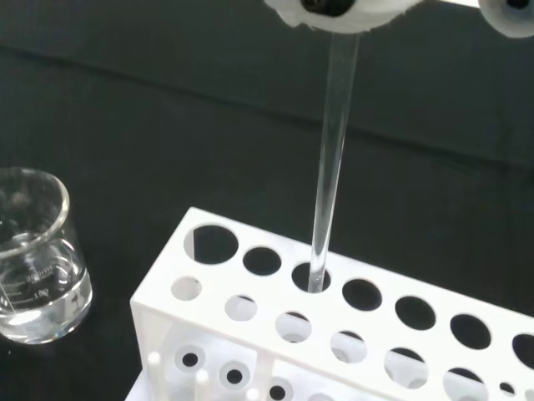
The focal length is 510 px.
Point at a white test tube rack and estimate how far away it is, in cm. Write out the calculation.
Location: (275, 335)
Edge pixels: (130, 304), (491, 304)
Apparent span = 491 − 130 = 361 px
Real span ≈ 19.5 cm
Distance from the camera = focal length × real span / apparent span = 510 × 19.5 / 361 = 27.5 cm
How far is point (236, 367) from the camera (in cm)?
33.4
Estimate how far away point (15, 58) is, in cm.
54.7
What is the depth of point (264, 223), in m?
0.42
